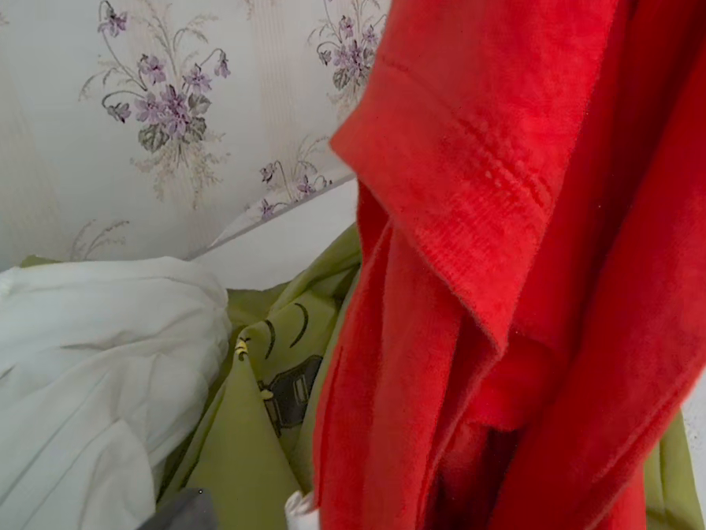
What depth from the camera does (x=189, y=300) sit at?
356 millimetres

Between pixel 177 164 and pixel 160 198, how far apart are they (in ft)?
0.107

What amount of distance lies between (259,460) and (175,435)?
5.8cm

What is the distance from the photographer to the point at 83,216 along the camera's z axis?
499mm

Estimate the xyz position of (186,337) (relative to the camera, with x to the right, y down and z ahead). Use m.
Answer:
(-0.089, 0.036, 0.338)

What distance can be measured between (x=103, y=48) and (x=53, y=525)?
34.6 cm

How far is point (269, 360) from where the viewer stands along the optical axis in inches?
12.70

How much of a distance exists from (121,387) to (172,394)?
2.9 cm

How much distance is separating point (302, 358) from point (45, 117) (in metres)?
0.284

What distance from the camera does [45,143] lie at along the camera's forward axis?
462 mm

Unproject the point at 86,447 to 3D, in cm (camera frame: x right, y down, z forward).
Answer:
(-10.5, 6.9, 26.1)

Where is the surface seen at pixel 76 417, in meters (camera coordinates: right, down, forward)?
(-0.112, 0.058, 0.268)

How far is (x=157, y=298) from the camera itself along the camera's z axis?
343 millimetres

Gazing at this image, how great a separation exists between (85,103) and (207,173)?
0.119 m

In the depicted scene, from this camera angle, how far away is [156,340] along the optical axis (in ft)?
1.050

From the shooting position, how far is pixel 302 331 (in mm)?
331

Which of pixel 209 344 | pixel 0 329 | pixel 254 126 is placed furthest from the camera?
pixel 254 126

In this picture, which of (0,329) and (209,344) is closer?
(0,329)

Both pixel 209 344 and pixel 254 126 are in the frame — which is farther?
pixel 254 126

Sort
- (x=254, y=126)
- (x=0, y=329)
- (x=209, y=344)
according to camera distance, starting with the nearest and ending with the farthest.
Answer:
(x=0, y=329) < (x=209, y=344) < (x=254, y=126)

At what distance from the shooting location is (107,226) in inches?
20.28

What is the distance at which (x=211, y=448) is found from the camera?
293 mm
